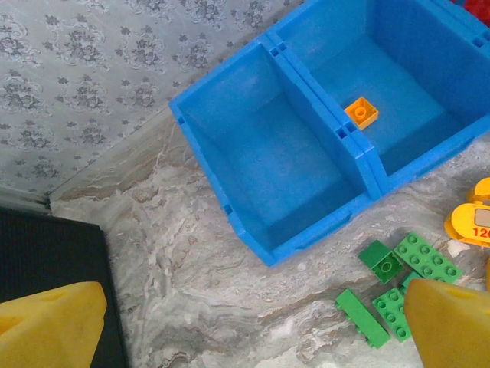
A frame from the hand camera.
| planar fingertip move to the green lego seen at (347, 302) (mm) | right 107 and down 191 |
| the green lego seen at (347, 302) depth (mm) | 334 |
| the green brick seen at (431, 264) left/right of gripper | right |
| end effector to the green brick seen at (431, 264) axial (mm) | 191 |
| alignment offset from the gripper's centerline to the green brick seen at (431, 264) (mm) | right 197 and down 149 |
